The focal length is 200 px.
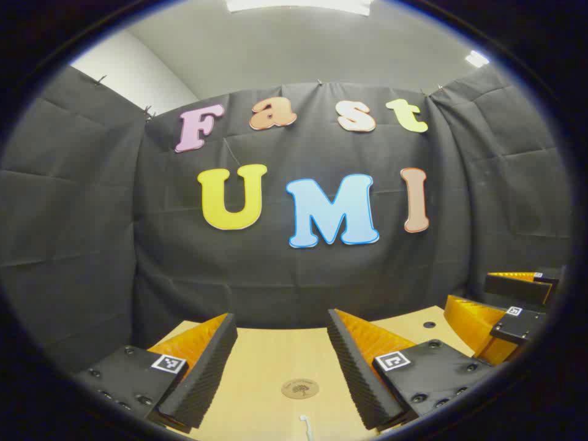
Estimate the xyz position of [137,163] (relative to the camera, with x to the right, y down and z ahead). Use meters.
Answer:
(-1.035, -0.447, 0.950)

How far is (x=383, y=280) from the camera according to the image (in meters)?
0.925

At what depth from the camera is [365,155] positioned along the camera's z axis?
0.982 meters

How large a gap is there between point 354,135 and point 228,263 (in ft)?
3.421

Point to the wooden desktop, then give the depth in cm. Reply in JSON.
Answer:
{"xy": [269, 361], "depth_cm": 49.0}

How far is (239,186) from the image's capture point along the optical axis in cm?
96.4

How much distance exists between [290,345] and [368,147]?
1149 mm

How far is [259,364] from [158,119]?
1707 mm

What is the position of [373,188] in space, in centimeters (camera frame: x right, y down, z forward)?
(42.0, -19.1, 95.6)

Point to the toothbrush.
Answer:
(305,418)

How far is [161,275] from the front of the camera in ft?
2.951

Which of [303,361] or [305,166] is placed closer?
[303,361]

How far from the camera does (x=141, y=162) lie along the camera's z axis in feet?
3.128

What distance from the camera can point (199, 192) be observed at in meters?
0.959

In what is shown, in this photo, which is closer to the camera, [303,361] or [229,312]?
[303,361]

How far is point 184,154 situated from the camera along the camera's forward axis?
3.193ft

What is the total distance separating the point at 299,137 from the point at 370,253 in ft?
2.600

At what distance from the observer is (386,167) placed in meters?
0.967

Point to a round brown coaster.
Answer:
(300, 388)
